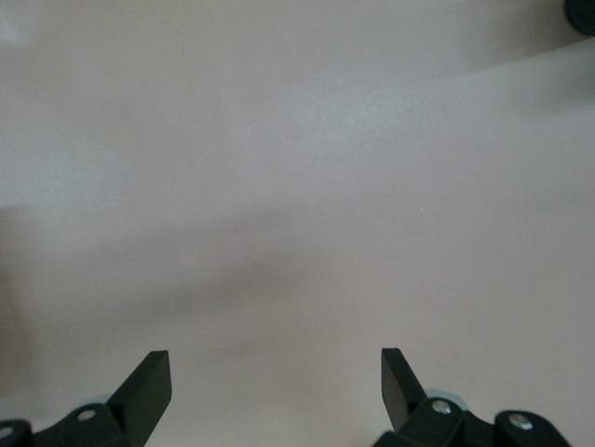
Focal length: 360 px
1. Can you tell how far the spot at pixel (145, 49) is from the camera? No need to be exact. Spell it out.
fifty-five centimetres
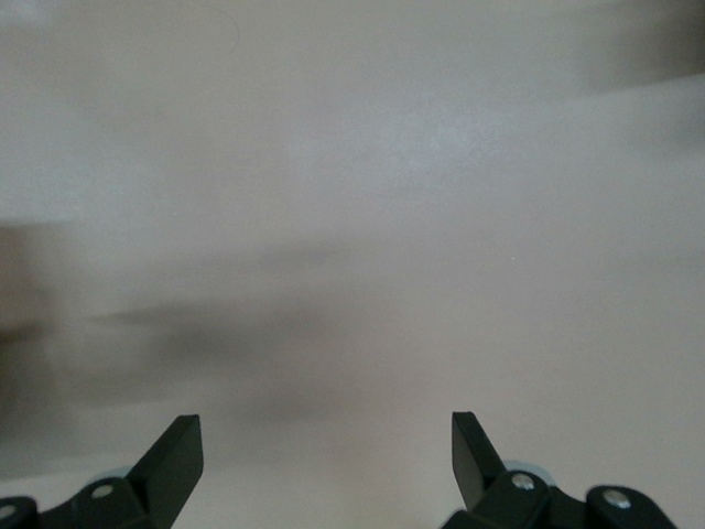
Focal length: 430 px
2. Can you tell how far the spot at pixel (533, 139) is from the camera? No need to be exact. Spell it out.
fifty-four centimetres
